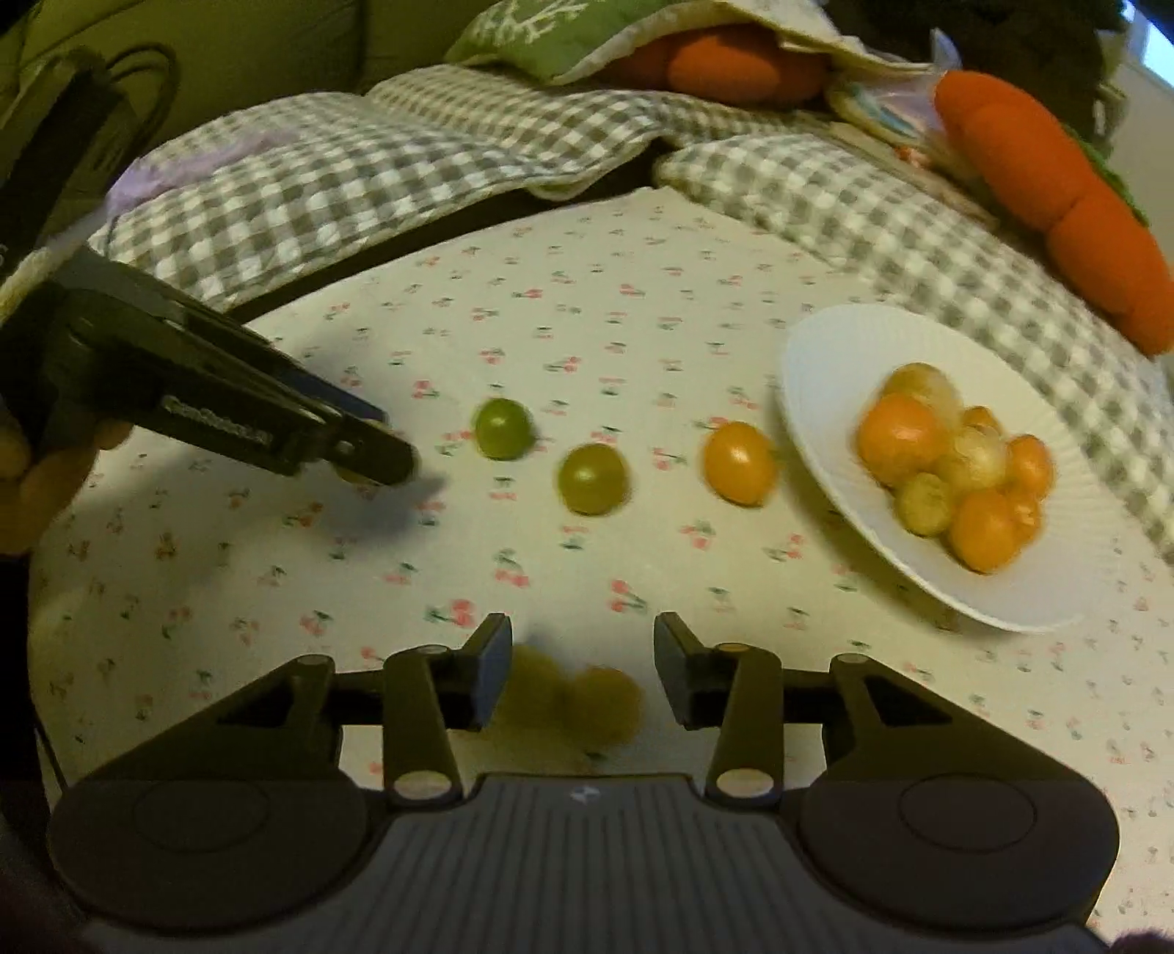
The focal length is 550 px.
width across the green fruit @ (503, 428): 0.03 metres.
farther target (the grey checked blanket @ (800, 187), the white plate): The grey checked blanket.
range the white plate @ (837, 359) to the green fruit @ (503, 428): 0.18 metres.
